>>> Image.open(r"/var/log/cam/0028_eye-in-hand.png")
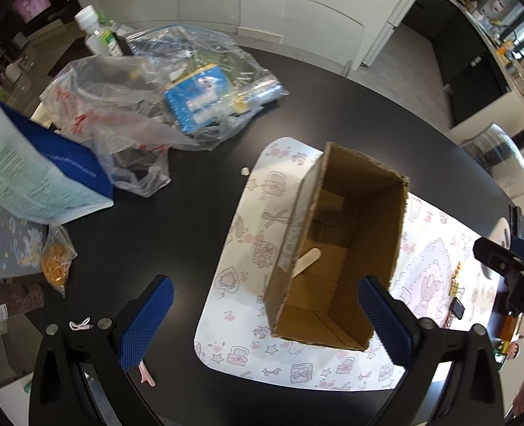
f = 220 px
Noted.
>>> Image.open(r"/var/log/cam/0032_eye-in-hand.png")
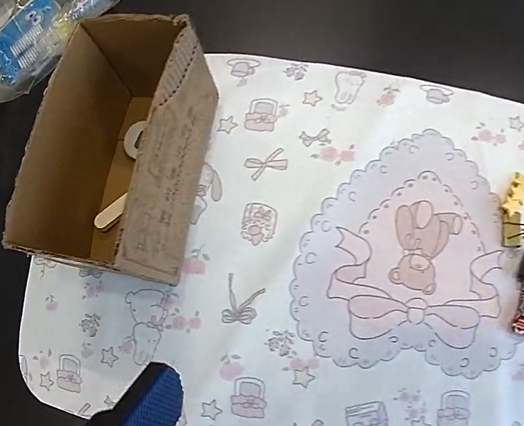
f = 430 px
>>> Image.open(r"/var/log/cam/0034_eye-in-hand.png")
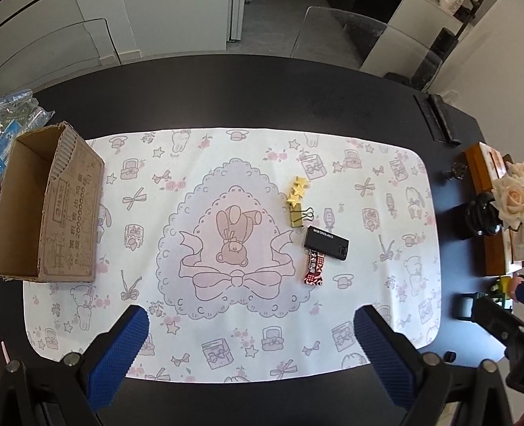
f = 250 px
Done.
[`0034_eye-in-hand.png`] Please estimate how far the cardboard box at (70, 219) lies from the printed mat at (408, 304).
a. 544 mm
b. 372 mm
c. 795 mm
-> a.
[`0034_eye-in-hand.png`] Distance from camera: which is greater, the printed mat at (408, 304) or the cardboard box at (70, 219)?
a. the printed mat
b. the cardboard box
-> a.
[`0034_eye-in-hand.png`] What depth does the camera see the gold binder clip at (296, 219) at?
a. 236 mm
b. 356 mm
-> b.
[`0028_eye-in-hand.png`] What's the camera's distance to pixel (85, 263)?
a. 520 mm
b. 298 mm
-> b.
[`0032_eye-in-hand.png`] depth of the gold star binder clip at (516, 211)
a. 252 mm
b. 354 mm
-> b.
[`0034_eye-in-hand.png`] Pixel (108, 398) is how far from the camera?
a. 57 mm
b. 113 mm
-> a.
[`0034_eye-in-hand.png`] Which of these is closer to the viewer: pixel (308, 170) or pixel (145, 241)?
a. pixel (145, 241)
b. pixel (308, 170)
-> a.
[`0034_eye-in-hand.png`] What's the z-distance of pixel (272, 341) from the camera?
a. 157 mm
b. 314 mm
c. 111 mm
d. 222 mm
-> b.
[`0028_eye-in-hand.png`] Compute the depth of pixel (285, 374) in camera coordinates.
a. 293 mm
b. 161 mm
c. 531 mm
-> a.
